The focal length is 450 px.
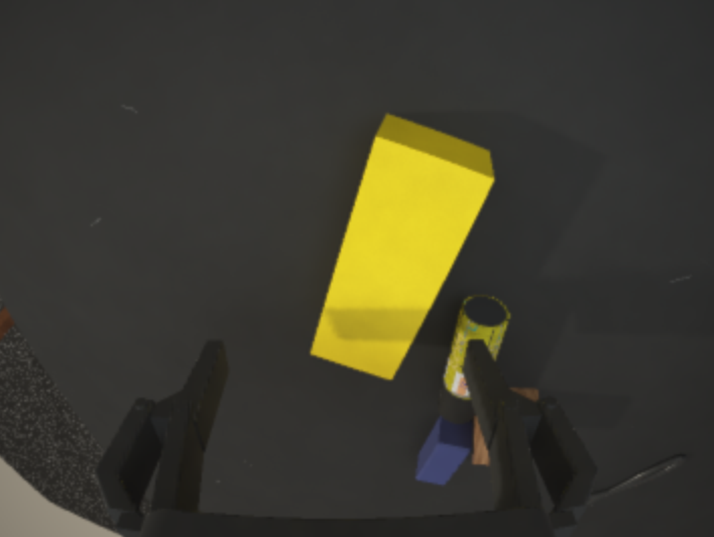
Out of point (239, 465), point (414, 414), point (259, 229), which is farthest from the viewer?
point (239, 465)

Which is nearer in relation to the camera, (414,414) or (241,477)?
(414,414)

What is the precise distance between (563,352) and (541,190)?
0.292 ft

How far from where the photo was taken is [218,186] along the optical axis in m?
0.18

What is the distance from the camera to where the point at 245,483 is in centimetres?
36.8

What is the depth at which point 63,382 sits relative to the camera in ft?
1.10

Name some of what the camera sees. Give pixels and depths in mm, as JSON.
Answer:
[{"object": "battery", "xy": [474, 326], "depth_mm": 175}, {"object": "block", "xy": [400, 243], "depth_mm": 154}]

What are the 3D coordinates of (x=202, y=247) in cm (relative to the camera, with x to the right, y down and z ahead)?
(-7.4, -1.1, 20.5)

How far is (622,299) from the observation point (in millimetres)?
175

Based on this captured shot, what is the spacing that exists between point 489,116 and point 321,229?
82 mm

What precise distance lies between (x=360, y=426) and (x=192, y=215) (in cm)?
16.5

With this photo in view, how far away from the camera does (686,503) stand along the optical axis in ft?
0.90

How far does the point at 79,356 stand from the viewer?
0.30m

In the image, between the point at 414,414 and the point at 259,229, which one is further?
the point at 414,414

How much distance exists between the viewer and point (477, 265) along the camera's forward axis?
7.15 inches

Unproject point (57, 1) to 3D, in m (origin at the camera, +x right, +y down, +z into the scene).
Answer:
(-0.127, -0.117, 0.138)

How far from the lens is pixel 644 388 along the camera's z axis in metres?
0.20

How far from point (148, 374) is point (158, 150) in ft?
0.58
